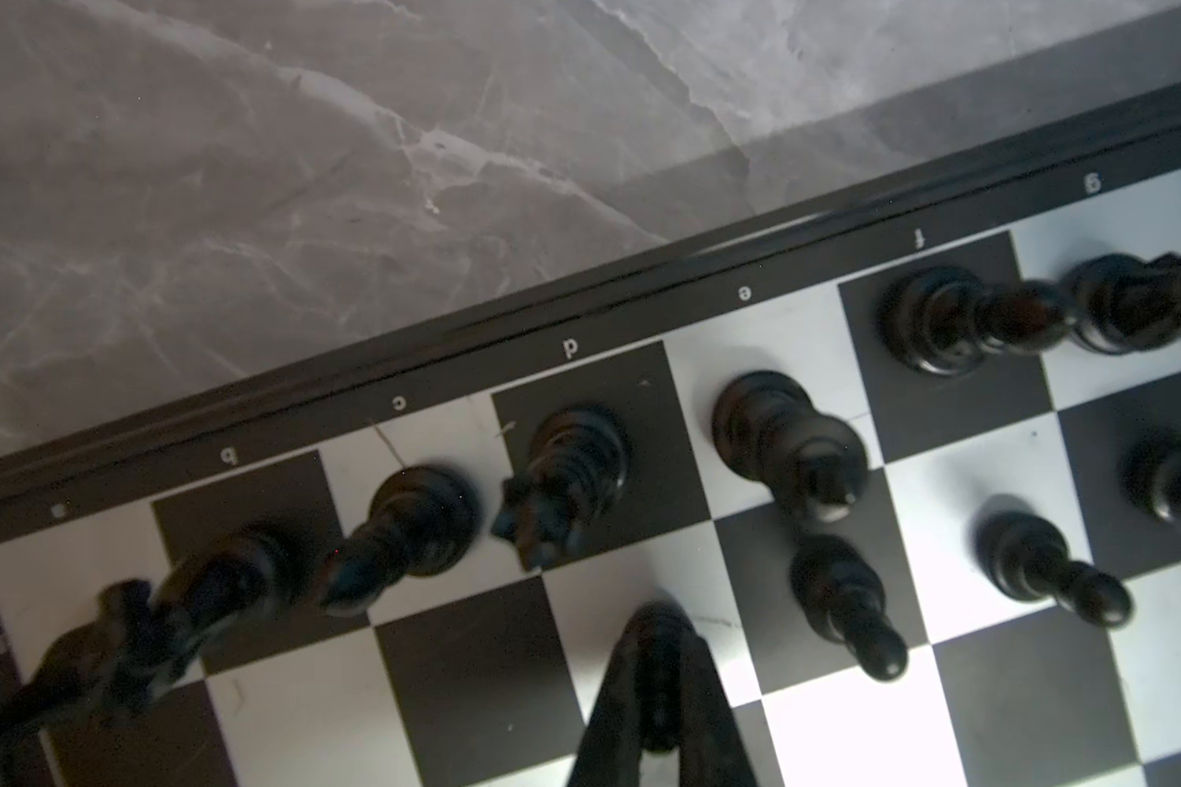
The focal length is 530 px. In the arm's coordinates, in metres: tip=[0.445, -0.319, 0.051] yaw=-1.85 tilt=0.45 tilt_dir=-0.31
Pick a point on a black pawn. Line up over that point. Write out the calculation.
Black pawn: at (661, 689)
Where the gripper would land: (658, 639)
Error right in the picture ≈ 0.000 m
Error up in the picture ≈ 0.002 m
Picture right, in the arm's axes = (cos(yaw), sin(yaw)) = (cos(-1.85), sin(-1.85)) = (-0.276, -0.961)
Picture up, in the arm's axes = (-sin(yaw), cos(yaw)) = (0.961, -0.276)
Move = error right × picture right + error up × picture up = 0.000 × (-0.276, -0.961) + 0.002 × (0.961, -0.276) = (0.002, -0.001) m
New position = tip + move = (0.445, -0.319) + (0.002, -0.001) = (0.447, -0.320) m
Length of the move = √(0.002² + (-0.001)²) = 0.002 m
Lined up to begin with (within 0.02 m)? 0.002 < 0.02, so yes
